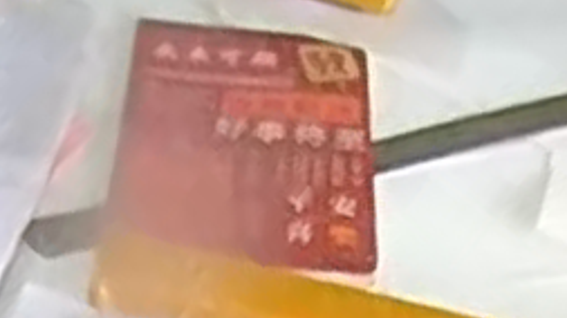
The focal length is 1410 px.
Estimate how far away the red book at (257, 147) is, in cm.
74.2
